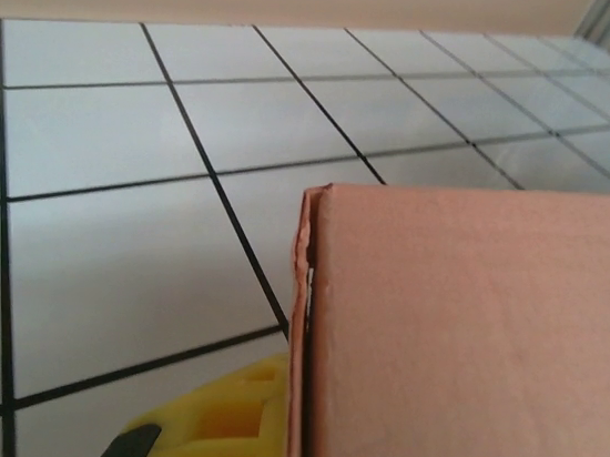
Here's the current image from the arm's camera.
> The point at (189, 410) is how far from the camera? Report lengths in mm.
68 millimetres.
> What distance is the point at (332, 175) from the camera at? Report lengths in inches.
10.4 inches.
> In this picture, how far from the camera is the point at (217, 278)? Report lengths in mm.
194 millimetres.
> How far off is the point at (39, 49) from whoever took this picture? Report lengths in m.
0.292 metres.
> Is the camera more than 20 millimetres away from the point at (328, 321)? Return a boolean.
True
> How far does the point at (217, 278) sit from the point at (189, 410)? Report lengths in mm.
127 millimetres.
